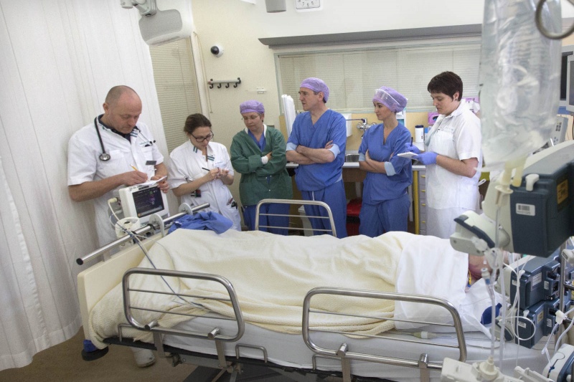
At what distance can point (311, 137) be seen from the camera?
324 cm

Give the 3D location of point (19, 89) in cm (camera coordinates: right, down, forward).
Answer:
(-141, -54, 218)

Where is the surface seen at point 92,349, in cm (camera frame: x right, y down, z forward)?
(-118, 96, 250)

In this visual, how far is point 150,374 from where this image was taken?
2.44 meters

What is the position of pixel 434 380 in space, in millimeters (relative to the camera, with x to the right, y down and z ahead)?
(518, 668, 1457)

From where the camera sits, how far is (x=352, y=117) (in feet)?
14.0

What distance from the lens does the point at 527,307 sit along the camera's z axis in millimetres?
1312

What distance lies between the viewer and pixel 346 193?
4.39 meters

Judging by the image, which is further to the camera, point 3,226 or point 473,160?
point 473,160

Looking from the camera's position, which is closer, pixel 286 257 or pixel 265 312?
pixel 265 312

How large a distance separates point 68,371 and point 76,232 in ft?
2.78

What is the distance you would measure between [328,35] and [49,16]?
7.94 ft

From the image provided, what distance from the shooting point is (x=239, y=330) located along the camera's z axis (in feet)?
5.19

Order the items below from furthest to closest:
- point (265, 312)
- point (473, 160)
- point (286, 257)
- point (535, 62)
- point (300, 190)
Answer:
point (300, 190)
point (473, 160)
point (286, 257)
point (265, 312)
point (535, 62)

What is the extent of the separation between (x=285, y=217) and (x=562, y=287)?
231 centimetres

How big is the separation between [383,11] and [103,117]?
2.81 metres

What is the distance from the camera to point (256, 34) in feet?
14.2

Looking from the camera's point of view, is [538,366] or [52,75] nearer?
[538,366]

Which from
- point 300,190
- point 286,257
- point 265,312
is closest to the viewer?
point 265,312

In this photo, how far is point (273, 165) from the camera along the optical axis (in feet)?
10.9

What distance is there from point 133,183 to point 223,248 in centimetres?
69

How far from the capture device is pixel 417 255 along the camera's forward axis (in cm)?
175

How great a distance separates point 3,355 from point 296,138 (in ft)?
7.61
